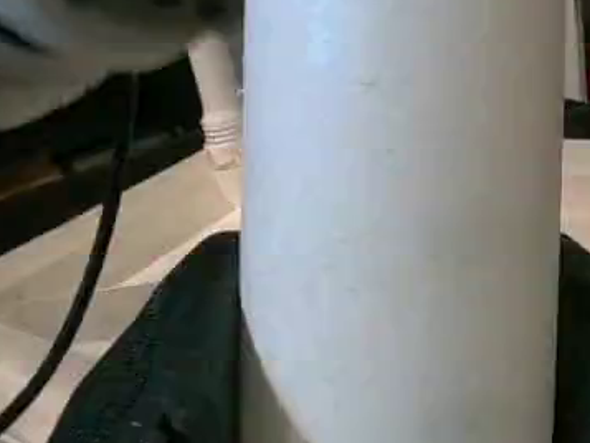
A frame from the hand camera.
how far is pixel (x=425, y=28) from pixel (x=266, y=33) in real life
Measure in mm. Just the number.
20
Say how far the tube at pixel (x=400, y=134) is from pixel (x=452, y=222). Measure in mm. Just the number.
11
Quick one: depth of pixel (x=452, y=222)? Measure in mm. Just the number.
70
